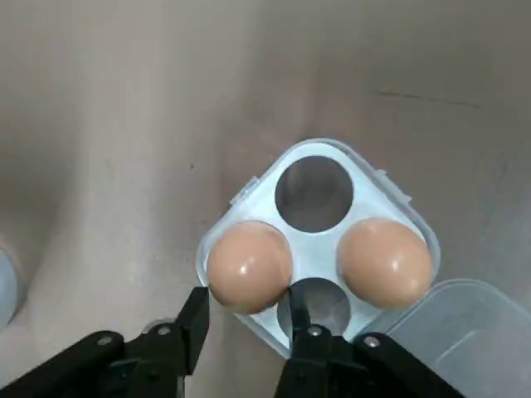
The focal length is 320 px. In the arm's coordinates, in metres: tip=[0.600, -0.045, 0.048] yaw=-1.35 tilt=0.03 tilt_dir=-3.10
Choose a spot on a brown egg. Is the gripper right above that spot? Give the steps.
Brown egg: at (250, 269)
Where the gripper would land: (249, 307)
Offset right in the image ≈ 0.001 m
Offset up in the image ≈ 0.024 m
Image right, in the arm's axes = (cos(yaw), sin(yaw)) = (cos(-1.35), sin(-1.35)) = (0.219, -0.976)
Image up, in the arm's axes = (-sin(yaw), cos(yaw)) = (0.976, 0.219)
Move = offset right * image right + offset up * image up = 0.001 * (0.219, -0.976) + 0.024 * (0.976, 0.219) = (0.024, 0.004) m
New position = tip + move = (0.600, -0.045) + (0.024, 0.004) = (0.624, -0.041) m
Distance to move = sqrt(0.024^2 + 0.004^2) = 0.024 m
Lined up (within 0.02 m)? 0.024 >= 0.02, so no
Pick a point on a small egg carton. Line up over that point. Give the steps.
Small egg carton: at (321, 188)
Where the gripper would land: (249, 307)
Offset right in the image ≈ 0.040 m
Offset up in the image ≈ 0.052 m
Image right, in the arm's axes = (cos(yaw), sin(yaw)) = (cos(-1.35), sin(-1.35)) = (0.219, -0.976)
Image up, in the arm's axes = (-sin(yaw), cos(yaw)) = (0.976, 0.219)
Move = offset right * image right + offset up * image up = 0.040 * (0.219, -0.976) + 0.052 * (0.976, 0.219) = (0.060, -0.028) m
New position = tip + move = (0.600, -0.045) + (0.060, -0.028) = (0.660, -0.073) m
Distance to move = sqrt(0.060^2 + (-0.028)^2) = 0.066 m
Lined up already (within 0.02 m)? 0.066 >= 0.02, so no
